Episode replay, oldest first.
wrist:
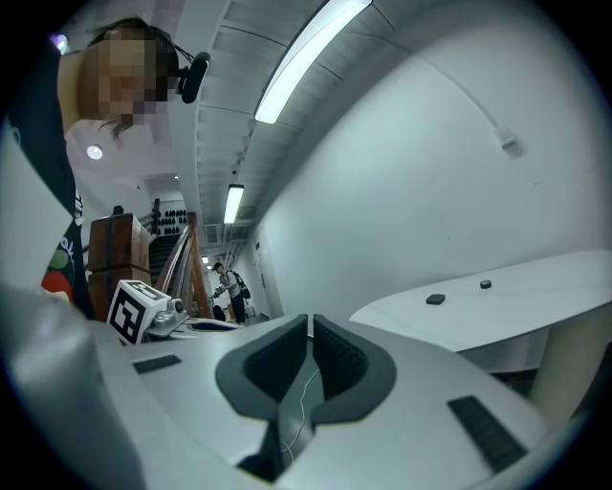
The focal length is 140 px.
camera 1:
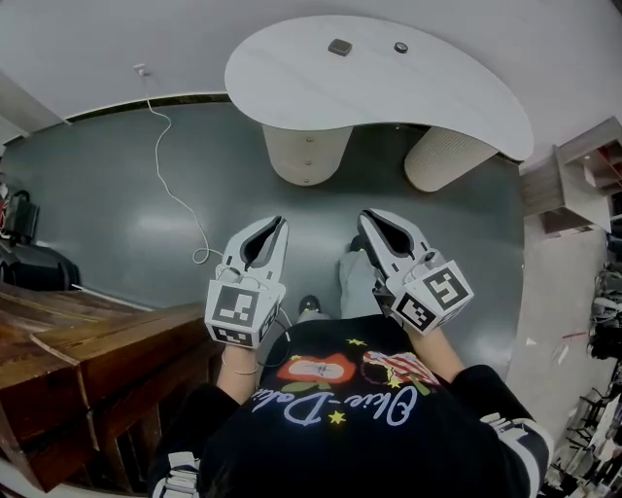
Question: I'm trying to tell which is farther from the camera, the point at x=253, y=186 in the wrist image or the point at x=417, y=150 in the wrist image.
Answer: The point at x=253, y=186 in the wrist image is more distant.

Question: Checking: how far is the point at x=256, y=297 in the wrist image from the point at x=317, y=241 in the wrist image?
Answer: Roughly 333 centimeters in a straight line.

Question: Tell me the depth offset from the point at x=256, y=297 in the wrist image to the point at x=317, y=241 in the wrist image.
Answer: My estimate is -239 centimeters.

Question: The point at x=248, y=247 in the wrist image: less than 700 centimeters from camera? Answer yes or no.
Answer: yes

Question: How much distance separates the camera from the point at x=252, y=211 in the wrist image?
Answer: The camera is 313 centimeters from the point at x=252, y=211 in the wrist image.

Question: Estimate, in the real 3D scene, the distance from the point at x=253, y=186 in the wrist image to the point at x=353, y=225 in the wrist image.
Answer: About 202 centimeters.

